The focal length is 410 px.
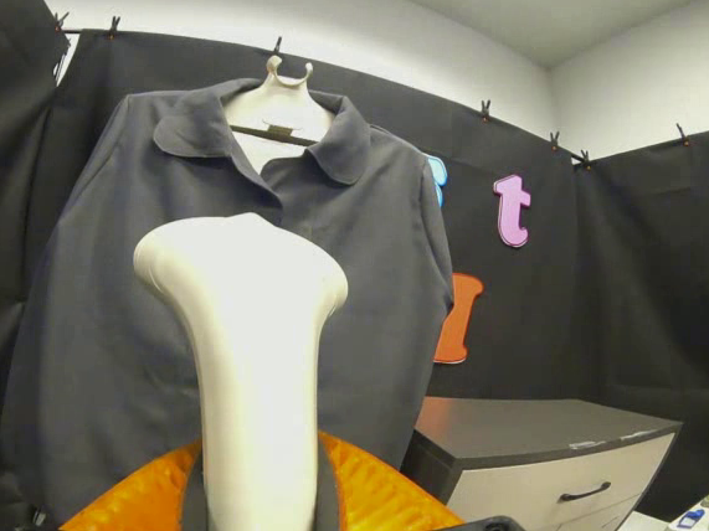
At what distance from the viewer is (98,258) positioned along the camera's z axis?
332 mm

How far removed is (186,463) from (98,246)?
0.313m

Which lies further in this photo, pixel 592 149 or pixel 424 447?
pixel 592 149

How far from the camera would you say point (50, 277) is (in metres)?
0.295

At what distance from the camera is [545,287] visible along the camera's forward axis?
142.7cm

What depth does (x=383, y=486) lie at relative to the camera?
10.2 centimetres

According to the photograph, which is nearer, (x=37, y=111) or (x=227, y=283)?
(x=227, y=283)

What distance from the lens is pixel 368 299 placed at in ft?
1.462

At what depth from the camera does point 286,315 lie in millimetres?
133

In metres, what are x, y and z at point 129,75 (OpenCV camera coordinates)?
(-0.677, -0.717, 1.020)

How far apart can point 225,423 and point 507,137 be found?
1.664 meters

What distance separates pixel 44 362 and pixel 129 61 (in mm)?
1236

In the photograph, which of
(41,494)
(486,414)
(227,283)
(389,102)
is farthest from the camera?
(389,102)

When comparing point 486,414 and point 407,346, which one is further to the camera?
point 486,414

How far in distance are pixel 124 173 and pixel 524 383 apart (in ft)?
4.794

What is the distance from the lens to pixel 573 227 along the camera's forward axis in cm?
153.2

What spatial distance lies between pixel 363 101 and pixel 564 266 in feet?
3.398

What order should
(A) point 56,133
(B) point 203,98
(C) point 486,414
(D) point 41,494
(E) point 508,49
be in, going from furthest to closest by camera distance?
(E) point 508,49
(A) point 56,133
(C) point 486,414
(B) point 203,98
(D) point 41,494

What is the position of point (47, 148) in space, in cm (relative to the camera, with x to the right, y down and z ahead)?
(-87.6, -41.4, 89.9)

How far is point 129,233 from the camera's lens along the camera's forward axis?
0.355 metres

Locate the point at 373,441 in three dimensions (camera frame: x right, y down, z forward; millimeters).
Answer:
(29, 217, 406)

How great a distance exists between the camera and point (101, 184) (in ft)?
1.152

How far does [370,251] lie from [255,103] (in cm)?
26.3
